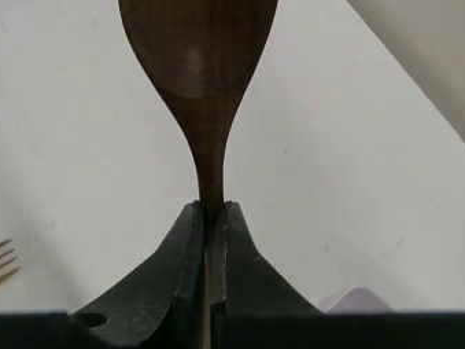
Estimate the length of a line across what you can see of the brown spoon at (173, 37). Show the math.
Real span ≈ 2.9 cm
Endpoints: (123, 25), (258, 59)
Span in the image = √((258 − 123)² + (59 − 25)²) = 139 px
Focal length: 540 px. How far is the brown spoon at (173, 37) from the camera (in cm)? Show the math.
Depth = focal length × real span / span in the image = 540 × 2.9 / 139 = 11.3 cm
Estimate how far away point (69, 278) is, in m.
0.325
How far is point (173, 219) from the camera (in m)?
0.357
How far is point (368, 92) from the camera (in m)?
0.444
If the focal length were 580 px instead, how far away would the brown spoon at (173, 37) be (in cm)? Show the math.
Depth = focal length × real span / span in the image = 580 × 2.9 / 139 = 12.1 cm
